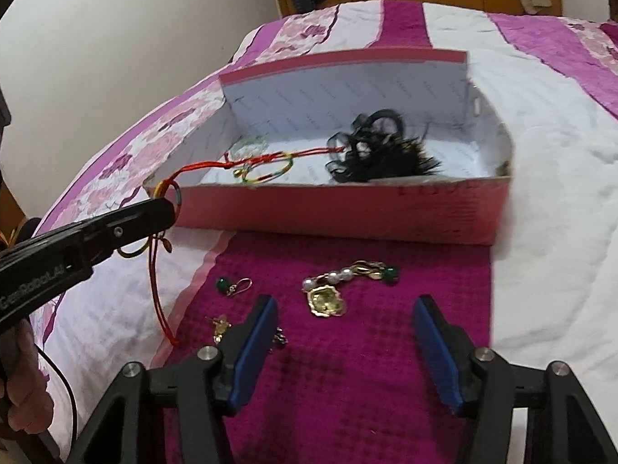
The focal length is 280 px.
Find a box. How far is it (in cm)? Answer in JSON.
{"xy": [295, 102], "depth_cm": 27.6}
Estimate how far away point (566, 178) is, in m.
0.171
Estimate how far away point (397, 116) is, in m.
0.172
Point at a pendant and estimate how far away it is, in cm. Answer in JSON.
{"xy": [325, 301], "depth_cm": 14.2}
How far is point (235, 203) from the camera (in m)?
0.168
